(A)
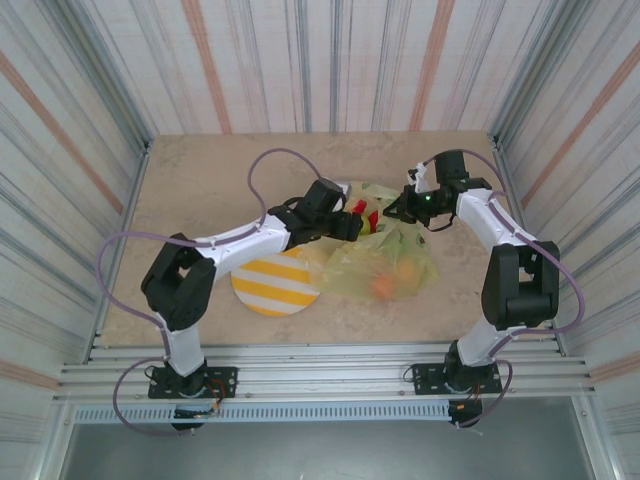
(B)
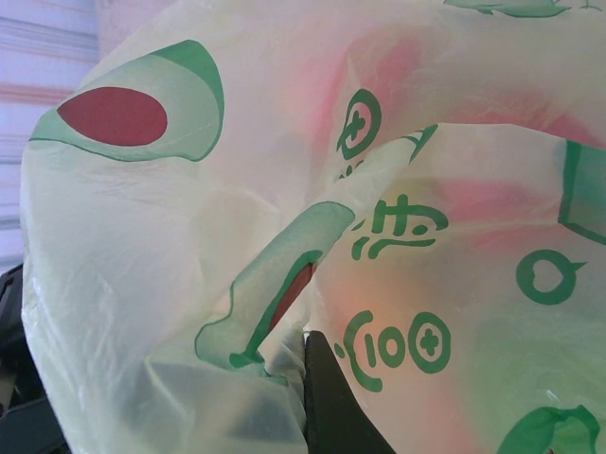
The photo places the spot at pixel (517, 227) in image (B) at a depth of 18.2 centimeters.
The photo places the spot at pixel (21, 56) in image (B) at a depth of 62.6 centimeters.
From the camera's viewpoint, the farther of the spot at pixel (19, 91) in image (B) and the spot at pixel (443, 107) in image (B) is the spot at pixel (19, 91) in image (B).
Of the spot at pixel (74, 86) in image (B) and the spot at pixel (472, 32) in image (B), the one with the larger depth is the spot at pixel (74, 86) in image (B).
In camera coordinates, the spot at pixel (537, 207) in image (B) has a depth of 17.4 centimeters.
